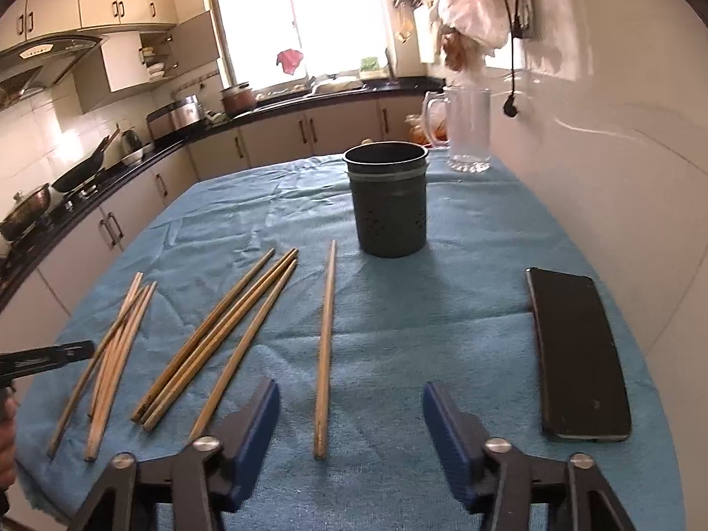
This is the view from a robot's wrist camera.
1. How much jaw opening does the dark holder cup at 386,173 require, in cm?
Approx. 7.0 cm
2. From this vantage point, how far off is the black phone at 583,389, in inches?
Approx. 6.1 in
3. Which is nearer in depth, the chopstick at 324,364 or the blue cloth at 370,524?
The blue cloth
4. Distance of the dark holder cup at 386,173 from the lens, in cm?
Approx. 23.8 cm
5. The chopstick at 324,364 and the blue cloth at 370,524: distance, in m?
Approx. 0.113 m
